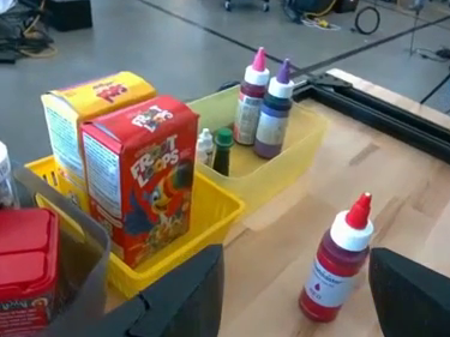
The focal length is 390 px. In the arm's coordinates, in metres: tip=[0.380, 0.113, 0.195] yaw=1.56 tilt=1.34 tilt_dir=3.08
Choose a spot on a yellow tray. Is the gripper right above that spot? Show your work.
Yellow tray: at (190, 220)
Where the gripper would land: below the picture
Gap right in the picture ≈ -0.045 m
Gap up in the picture ≈ 0.203 m
Picture right, in the arm's axes = (cos(yaw), sin(yaw)) = (cos(1.56), sin(1.56)) = (0.011, 1.000)
Picture up, in the arm's axes = (-sin(yaw), cos(yaw)) = (-1.000, 0.011)
Move = gap right × picture right + gap up × picture up = -0.045 × (0.011, 1.000) + 0.203 × (-1.000, 0.011) = (-0.203, -0.043) m
Target = tip + move = (0.380, 0.113) + (-0.203, -0.043) = (0.177, 0.070) m
Distance to move = √((-0.203)² + (-0.043)²) = 0.208 m
Lined up (within 0.02 m)? 0.208 ≥ 0.02, so no
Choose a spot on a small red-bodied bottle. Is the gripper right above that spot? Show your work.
Small red-bodied bottle: at (335, 260)
Where the gripper would land: below the picture
Gap right in the picture ≈ 0.063 m
Gap up in the picture ≈ 0.120 m
Picture right, in the arm's axes = (cos(yaw), sin(yaw)) = (cos(1.56), sin(1.56)) = (0.011, 1.000)
Picture up, in the arm's axes = (-sin(yaw), cos(yaw)) = (-1.000, 0.011)
Move = gap right × picture right + gap up × picture up = 0.063 × (0.011, 1.000) + 0.120 × (-1.000, 0.011) = (-0.119, 0.064) m
Target = tip + move = (0.380, 0.113) + (-0.119, 0.064) = (0.261, 0.177) m
Distance to move = √((-0.119)² + 0.064²) = 0.135 m
Lined up (within 0.02 m)? 0.135 ≥ 0.02, so no
